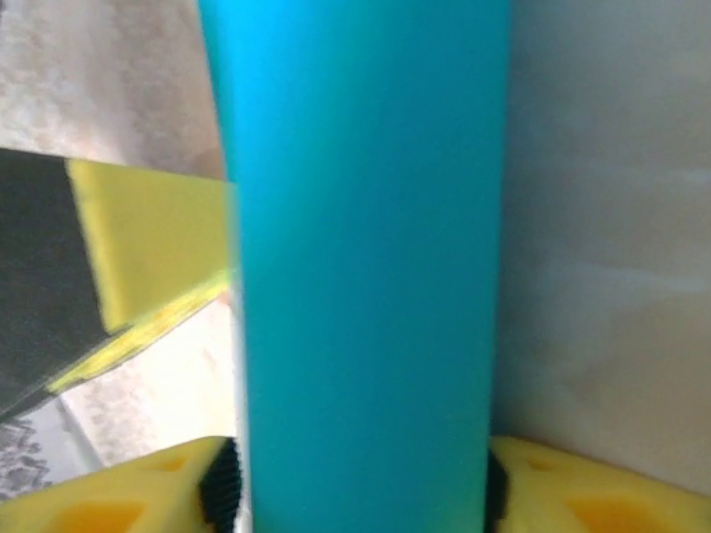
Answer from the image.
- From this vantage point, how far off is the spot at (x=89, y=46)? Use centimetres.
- 19.5 cm.
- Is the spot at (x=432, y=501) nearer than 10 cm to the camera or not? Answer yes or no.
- Yes.
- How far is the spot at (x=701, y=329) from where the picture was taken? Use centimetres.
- 6.3 cm.
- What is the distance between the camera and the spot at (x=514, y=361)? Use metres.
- 0.087 m.
